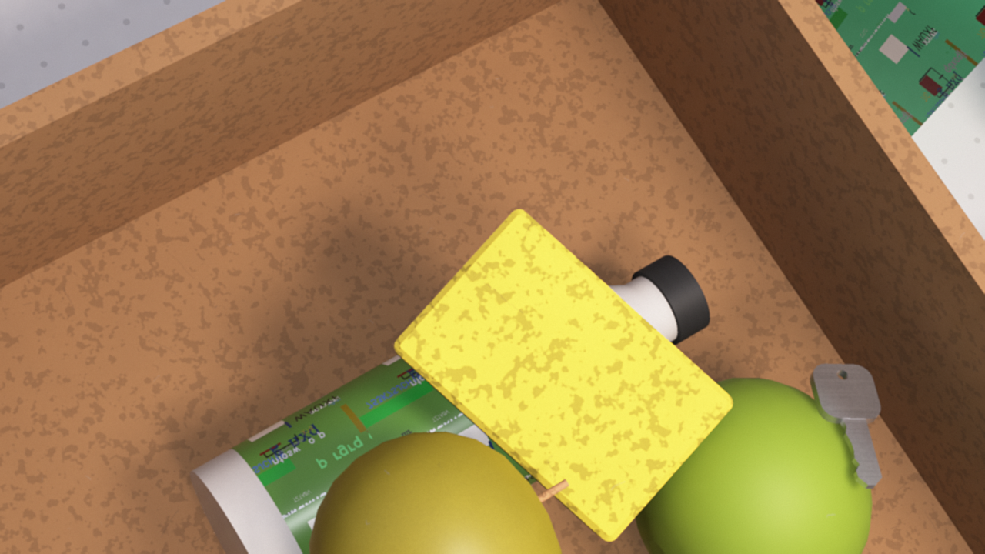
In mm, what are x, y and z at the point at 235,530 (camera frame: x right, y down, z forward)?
(-82, 81, 593)

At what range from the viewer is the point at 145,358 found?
0.67 meters

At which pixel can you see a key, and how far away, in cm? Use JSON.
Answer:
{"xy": [850, 412], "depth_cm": 62.2}

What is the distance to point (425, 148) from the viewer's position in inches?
27.98

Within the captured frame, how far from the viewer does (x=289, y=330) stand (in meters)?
0.68

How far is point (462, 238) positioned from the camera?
2.301 ft

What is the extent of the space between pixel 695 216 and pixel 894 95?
0.09 m

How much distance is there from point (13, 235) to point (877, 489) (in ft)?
1.07

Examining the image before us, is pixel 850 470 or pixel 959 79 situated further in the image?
pixel 959 79

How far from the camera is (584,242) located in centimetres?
70.8

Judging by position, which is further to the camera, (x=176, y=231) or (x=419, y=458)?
(x=176, y=231)

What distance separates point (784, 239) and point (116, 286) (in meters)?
0.25

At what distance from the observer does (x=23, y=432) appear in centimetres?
65.3

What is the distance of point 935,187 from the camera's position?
606 millimetres

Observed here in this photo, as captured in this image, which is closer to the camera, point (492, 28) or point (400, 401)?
point (400, 401)

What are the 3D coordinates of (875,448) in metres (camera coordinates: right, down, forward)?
(0.144, 0.064, 0.699)

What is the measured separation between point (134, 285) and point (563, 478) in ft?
0.61

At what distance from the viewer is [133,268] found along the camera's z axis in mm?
678
